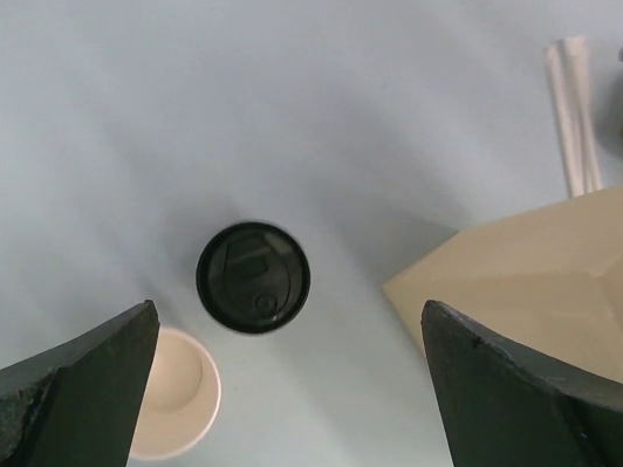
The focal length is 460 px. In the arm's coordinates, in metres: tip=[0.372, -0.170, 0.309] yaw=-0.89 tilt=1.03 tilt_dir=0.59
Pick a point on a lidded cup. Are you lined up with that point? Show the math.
Lidded cup: pixel (254, 276)
Spot straight below the gripper: (253, 311)
Gap right in the image: about 0.001 m
Gap up in the image: about 0.025 m
Image right, in the arm's axes = (cos(yaw), sin(yaw)) = (cos(-0.89), sin(-0.89)) = (0.629, -0.777)
Image up, in the arm's axes = (-sin(yaw), cos(yaw)) = (0.777, 0.629)
Move = gap right * image right + gap up * image up = 0.001 * (0.629, -0.777) + 0.025 * (0.777, 0.629) = (0.020, 0.015) m
Goal = tip + move = (0.372, -0.170) + (0.020, 0.015) = (0.392, -0.155) m
Distance to move = sqrt(0.020^2 + 0.015^2) = 0.025 m
Lined up (within 0.02 m)? 0.025 >= 0.02, so no
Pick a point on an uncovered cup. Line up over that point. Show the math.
Uncovered cup: pixel (175, 396)
Spot straight below the gripper: (253, 311)
Gap right in the image: about -0.060 m
Gap up in the image: about -0.070 m
Image right, in the arm's axes = (cos(yaw), sin(yaw)) = (cos(-0.89), sin(-0.89)) = (0.629, -0.777)
Image up, in the arm's axes = (-sin(yaw), cos(yaw)) = (0.777, 0.629)
Move = gap right * image right + gap up * image up = -0.060 * (0.629, -0.777) + (-0.070) * (0.777, 0.629) = (-0.092, 0.003) m
Goal = tip + move = (0.372, -0.170) + (-0.092, 0.003) = (0.280, -0.167) m
Distance to move = sqrt((-0.092)^2 + 0.003^2) = 0.092 m
Lined up already (within 0.02 m)? 0.092 >= 0.02, so no
